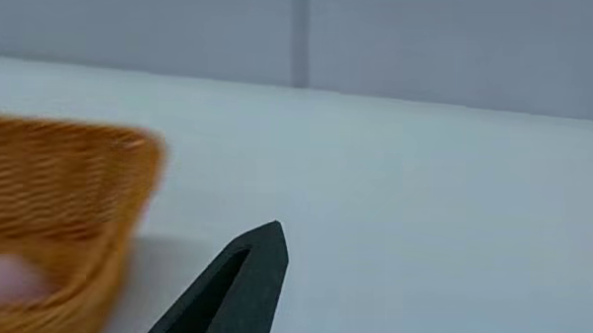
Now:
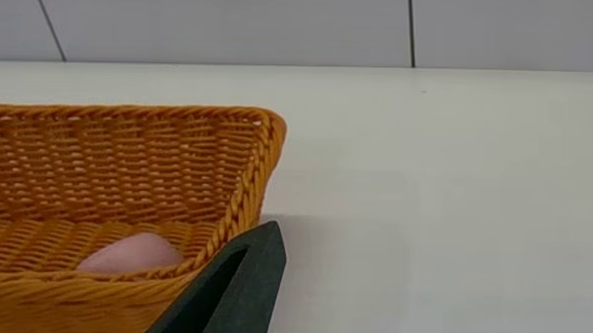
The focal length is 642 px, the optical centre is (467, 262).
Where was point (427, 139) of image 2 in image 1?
[314, 163]
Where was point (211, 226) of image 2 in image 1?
[81, 246]
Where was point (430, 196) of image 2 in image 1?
[314, 222]
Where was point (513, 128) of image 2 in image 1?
[400, 158]
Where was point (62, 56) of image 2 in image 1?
out of view
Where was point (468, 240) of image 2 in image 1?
[351, 270]
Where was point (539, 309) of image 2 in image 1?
out of view
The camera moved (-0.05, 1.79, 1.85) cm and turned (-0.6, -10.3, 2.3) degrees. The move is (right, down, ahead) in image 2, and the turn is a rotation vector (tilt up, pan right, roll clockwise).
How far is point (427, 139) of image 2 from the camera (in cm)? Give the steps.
In image 1: (314, 163)
Lens distortion: small
Without the rotation = (314, 163) rotated by (0.6, 10.3, -2.3) degrees = (428, 163)
Shift in y = 163 - 139 = 24 px
Pixels from centre = 163 - 262 = -99 px
Depth = (focal length × move down - pixels from centre × move ahead) / shift = (642 × 1.79 - (-99) × 1.85) / 24 = (1149.18 - (-183.15)) / 24 = 1332.33 / 24 = 55.5 cm
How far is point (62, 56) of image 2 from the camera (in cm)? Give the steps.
In image 1: out of view, so can't triangulate
Depth by eye ≈ 70.2 cm
